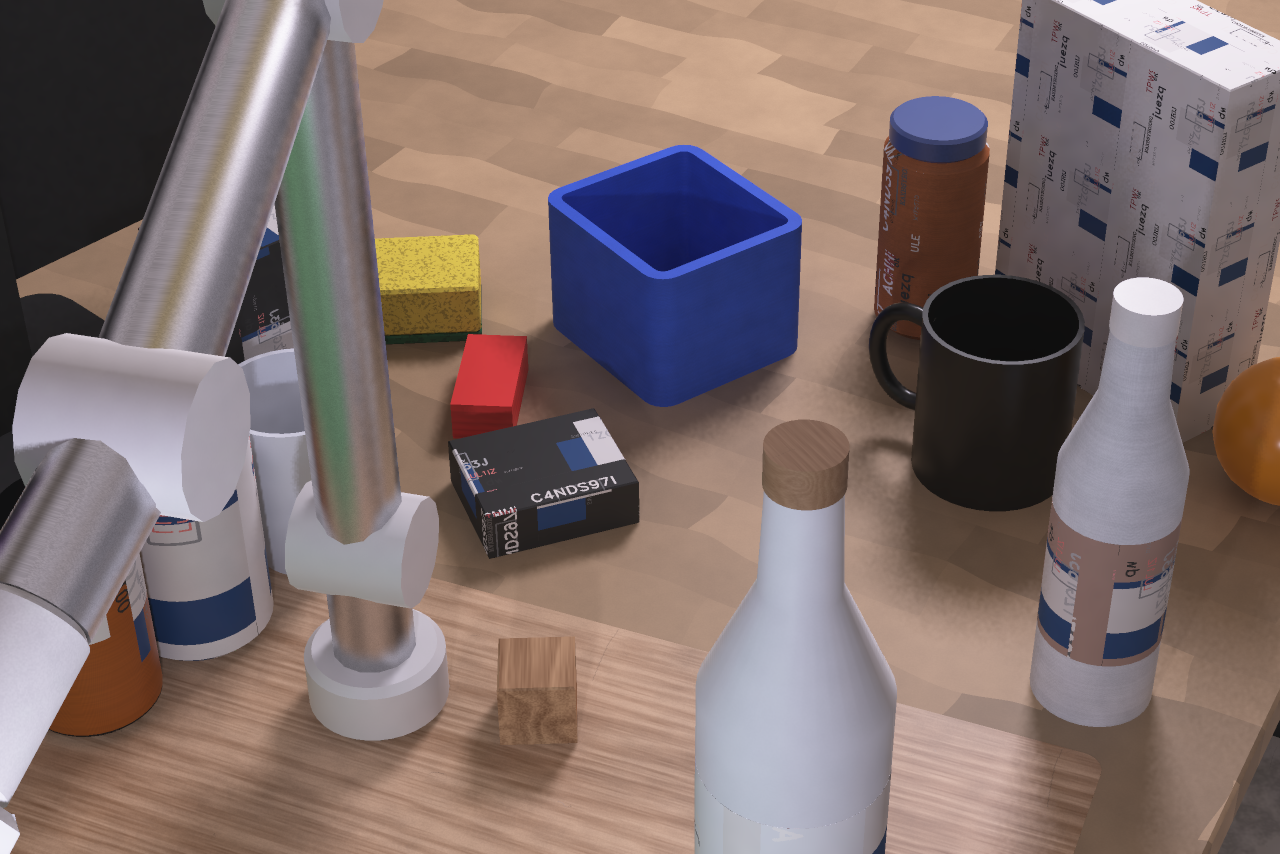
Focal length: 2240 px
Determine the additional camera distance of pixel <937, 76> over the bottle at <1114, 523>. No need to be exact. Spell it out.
Six hundred twelve millimetres.
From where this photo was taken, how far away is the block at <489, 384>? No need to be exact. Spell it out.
One thousand two hundred eighty-four millimetres.
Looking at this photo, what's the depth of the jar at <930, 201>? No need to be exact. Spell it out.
One thousand two hundred ninety-three millimetres.
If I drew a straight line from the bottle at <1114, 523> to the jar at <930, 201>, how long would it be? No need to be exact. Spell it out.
Three hundred thirty-one millimetres.
